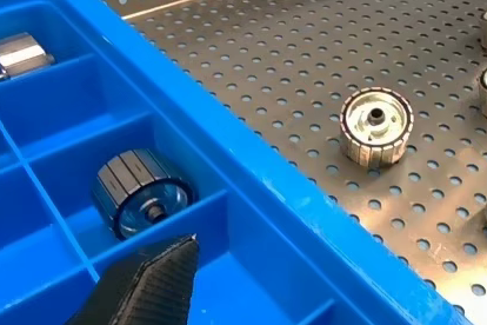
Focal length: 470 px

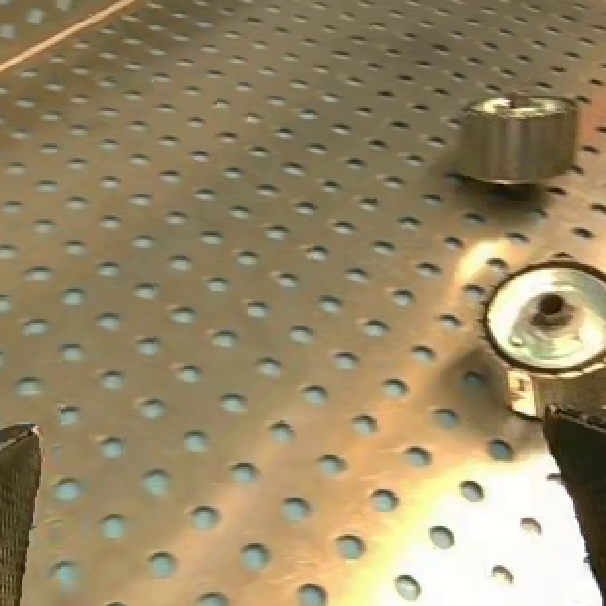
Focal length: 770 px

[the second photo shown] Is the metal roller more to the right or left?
right
